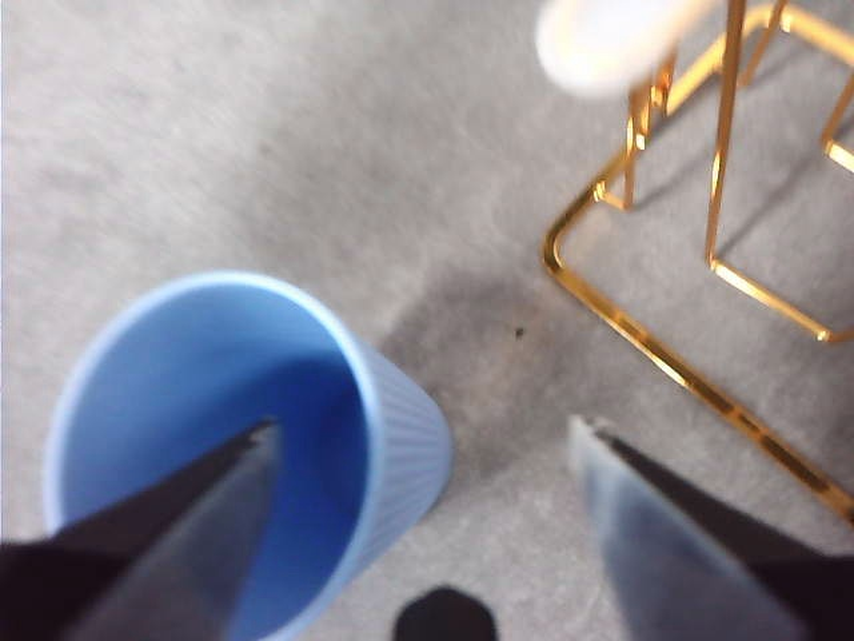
Input: What is the depth gap between the gripper fingertips and the blue ribbed cup, along the approach direction only? In centimeters, please. Answer in JSON.
Output: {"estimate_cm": 5.2}
Input: sideways and vertical correction to aim the gripper at the blue ribbed cup? In centimeters, please. Answer in JSON. Count right and down as positive.
Output: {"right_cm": -6.2, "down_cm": -0.2}
